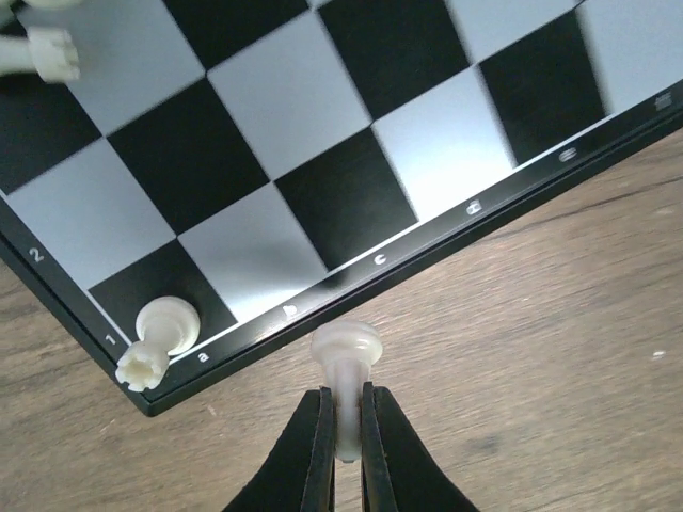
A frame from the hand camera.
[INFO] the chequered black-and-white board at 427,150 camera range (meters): 0.118
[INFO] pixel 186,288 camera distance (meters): 0.124
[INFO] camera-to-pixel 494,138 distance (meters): 0.119
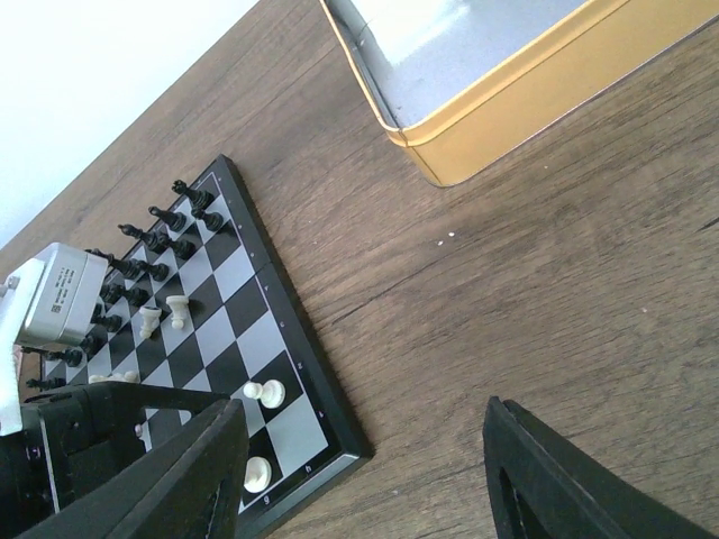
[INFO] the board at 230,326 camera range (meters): 0.298
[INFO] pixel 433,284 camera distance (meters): 0.245
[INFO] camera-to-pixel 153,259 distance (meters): 0.382
